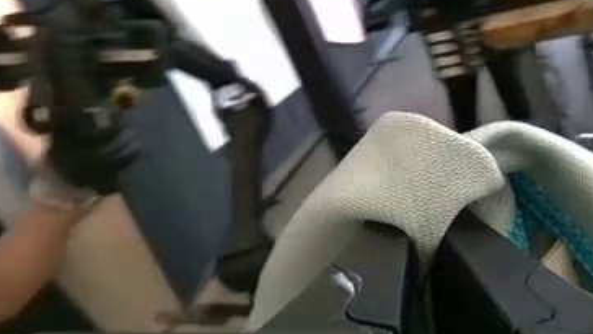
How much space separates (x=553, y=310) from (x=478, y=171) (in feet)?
0.125

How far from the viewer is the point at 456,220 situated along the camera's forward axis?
0.090 m

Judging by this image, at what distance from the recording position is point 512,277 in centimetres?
6.9

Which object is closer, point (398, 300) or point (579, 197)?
point (398, 300)

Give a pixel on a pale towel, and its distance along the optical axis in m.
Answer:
[592,191], 0.103 m

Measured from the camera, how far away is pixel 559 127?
1.530 meters

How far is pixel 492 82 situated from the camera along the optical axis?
1.824 metres

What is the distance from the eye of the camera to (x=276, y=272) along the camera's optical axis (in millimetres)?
121

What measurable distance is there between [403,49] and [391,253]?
14.354ft

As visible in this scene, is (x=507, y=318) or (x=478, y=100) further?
(x=478, y=100)

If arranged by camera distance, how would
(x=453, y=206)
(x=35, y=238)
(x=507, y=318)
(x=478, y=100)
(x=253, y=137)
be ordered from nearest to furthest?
1. (x=507, y=318)
2. (x=453, y=206)
3. (x=35, y=238)
4. (x=253, y=137)
5. (x=478, y=100)

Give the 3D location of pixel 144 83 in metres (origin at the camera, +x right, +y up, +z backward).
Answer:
(-0.156, 0.088, -0.583)

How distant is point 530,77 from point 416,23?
0.447m

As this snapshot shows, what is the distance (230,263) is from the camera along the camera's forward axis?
0.730 meters

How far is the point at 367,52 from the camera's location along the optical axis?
13.631 feet

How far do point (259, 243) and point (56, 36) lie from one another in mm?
350

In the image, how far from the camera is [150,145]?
248.3 centimetres

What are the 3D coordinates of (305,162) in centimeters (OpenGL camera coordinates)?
(6.9, 3.4, -340.5)
